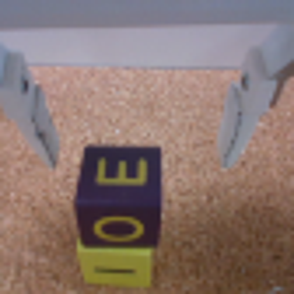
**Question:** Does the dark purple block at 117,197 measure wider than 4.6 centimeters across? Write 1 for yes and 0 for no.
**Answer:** 0

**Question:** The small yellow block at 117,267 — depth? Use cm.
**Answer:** Close to 17.9 centimeters.

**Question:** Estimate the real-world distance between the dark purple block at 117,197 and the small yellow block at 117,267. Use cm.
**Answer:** About 4.7 centimeters apart.

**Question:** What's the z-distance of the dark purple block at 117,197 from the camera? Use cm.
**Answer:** The dark purple block at 117,197 sits about 15.0 centimeters away.

